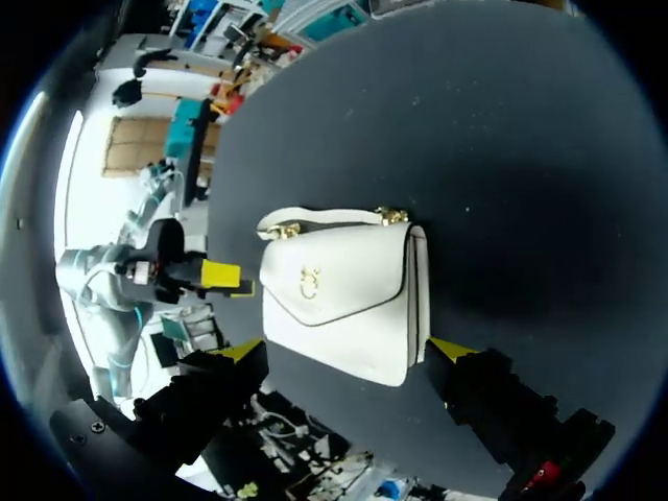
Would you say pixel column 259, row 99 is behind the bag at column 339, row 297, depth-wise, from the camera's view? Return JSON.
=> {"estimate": true}
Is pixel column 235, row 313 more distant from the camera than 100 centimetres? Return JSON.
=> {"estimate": false}
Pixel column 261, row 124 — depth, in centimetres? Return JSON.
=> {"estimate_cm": 37.1}
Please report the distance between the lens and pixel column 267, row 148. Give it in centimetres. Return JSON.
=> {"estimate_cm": 35.3}
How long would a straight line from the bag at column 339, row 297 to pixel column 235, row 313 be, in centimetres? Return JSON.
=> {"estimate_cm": 43.3}
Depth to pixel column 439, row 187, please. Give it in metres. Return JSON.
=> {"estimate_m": 0.177}
